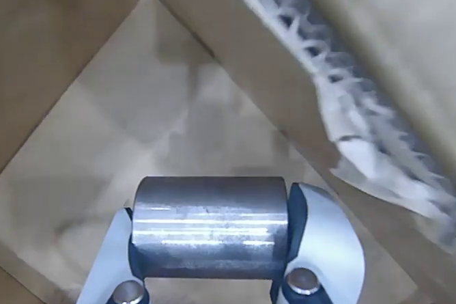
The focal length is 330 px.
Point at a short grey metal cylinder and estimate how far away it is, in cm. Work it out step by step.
Position in the image: (209, 245)
Edges: (131, 228), (288, 228)
Apparent span = 288 - 131 = 157 px
Actual span ≈ 5.1 cm
Depth = focal length * actual span / apparent span = 330 * 5.1 / 157 = 10.7 cm
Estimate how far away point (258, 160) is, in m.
0.223
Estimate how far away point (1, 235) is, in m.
0.239
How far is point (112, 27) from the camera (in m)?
0.192
